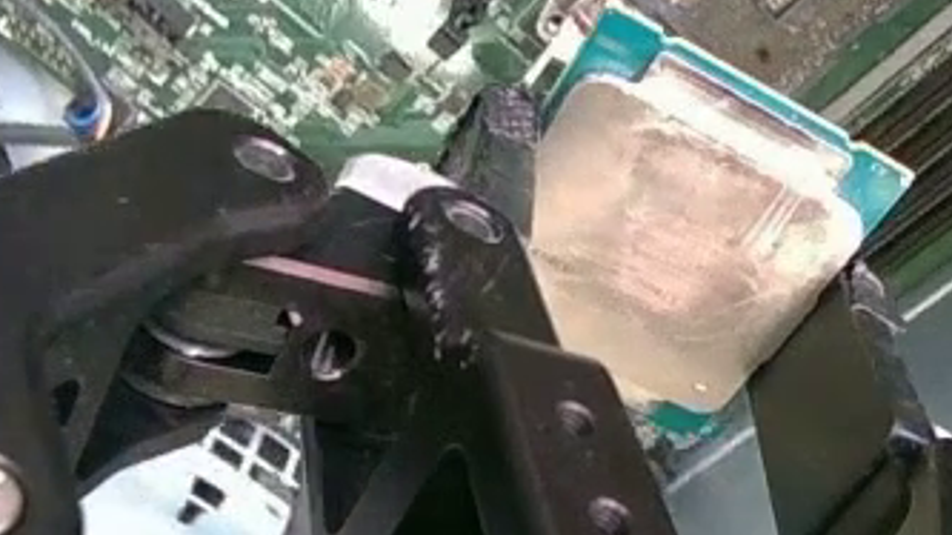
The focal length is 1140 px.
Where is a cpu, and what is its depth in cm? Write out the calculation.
Location: (684, 241)
Endpoints: (539, 152), (804, 311)
Span in pixels = √((804 - 539)² + (311 - 152)²) = 309 px
Real span ≈ 4.1 cm
Depth = focal length · real span / span in pixels = 1140 · 4.1 / 309 = 15.1 cm
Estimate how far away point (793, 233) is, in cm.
14.2
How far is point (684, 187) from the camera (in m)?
0.139
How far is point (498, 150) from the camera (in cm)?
13.1
